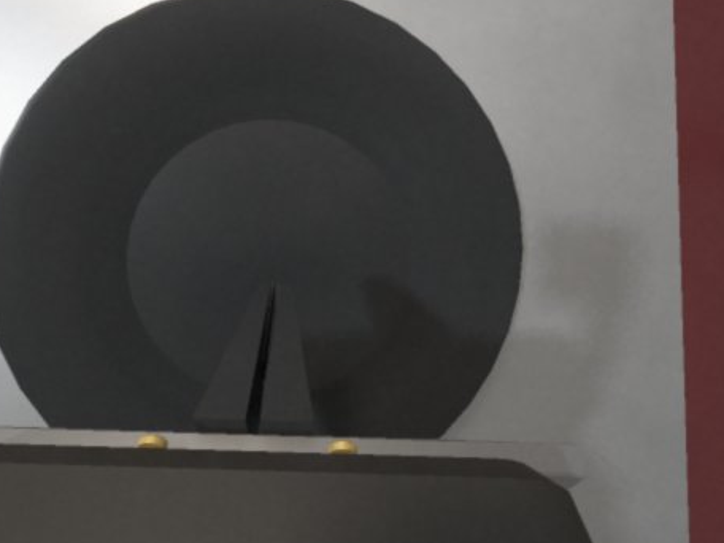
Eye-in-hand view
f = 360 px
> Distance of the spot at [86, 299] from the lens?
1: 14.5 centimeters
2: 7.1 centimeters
1
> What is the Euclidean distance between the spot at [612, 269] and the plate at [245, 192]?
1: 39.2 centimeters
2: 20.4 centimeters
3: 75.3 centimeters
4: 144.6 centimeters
2
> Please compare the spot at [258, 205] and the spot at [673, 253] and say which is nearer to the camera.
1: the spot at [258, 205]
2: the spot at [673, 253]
1
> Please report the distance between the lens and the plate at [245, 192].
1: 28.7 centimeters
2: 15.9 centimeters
2
